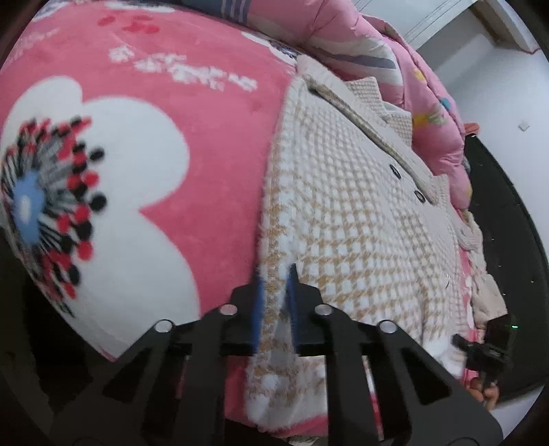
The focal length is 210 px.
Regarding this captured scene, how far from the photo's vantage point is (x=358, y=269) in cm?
13.9

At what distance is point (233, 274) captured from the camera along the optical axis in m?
0.107

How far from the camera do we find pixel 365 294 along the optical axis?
132mm

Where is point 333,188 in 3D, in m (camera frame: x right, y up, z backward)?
(0.048, 0.025, -0.171)

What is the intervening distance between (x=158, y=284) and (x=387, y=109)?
2.070 ft

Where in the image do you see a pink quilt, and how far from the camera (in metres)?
[404,65], 0.456 metres

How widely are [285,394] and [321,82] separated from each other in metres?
0.363

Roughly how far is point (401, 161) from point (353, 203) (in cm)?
24.0

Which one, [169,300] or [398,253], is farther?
[398,253]

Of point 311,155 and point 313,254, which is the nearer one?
point 313,254

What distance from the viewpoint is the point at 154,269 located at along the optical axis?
0.087m

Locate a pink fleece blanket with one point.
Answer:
(191, 113)

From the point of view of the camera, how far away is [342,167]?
0.636 feet

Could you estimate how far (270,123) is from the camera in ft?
0.599

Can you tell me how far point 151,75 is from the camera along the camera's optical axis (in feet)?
0.433

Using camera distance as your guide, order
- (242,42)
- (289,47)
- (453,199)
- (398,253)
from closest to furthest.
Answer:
(398,253)
(242,42)
(289,47)
(453,199)

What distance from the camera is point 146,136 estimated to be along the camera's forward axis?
0.108 m

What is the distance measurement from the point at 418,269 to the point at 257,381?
0.639ft

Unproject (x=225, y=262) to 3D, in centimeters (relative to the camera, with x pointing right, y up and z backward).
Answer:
(-2.6, -2.3, -10.7)
